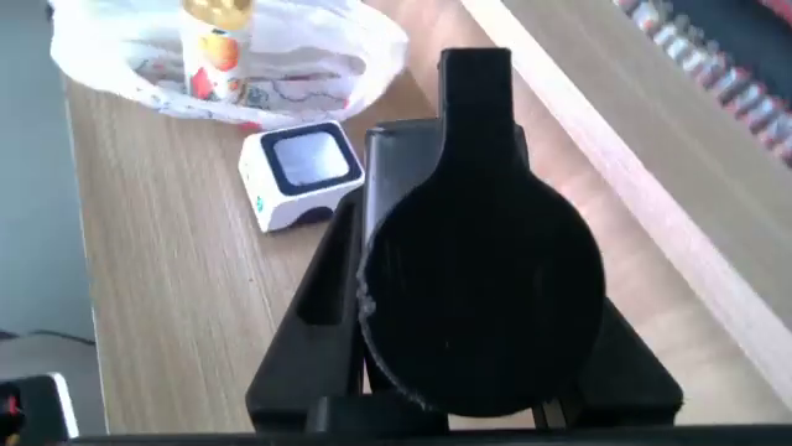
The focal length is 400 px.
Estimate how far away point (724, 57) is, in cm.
128.9
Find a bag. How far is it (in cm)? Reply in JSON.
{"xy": [328, 47], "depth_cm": 59.9}
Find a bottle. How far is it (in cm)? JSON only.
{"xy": [215, 19], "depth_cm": 39.6}
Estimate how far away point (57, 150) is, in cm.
117.8
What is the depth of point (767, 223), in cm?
25.7
